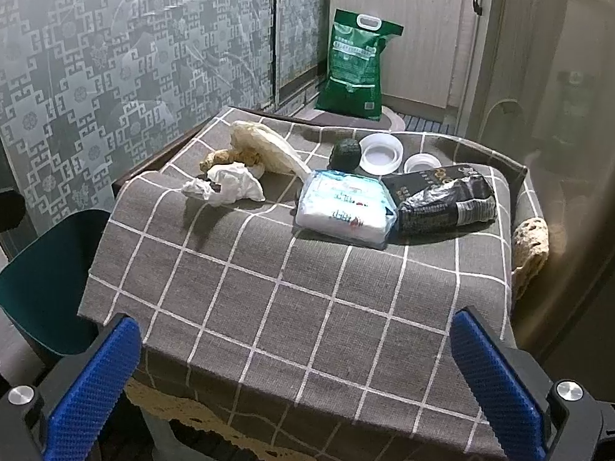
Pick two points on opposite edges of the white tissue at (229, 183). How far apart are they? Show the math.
Real span ~ 5.3 cm
Edge pixels: (182, 189), (258, 181)
Span in the image = sqrt((258 - 182)**2 + (189 - 181)**2) = 76 px
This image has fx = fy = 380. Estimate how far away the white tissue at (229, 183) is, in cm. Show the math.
Depth = focal length * real span / span in the image = 380 * 5.3 / 76 = 26.5 cm
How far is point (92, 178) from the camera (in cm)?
65.2
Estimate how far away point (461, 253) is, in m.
0.221
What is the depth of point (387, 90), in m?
1.539
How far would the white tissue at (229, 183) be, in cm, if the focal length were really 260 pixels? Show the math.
Depth = focal length * real span / span in the image = 260 * 5.3 / 76 = 18.1 cm
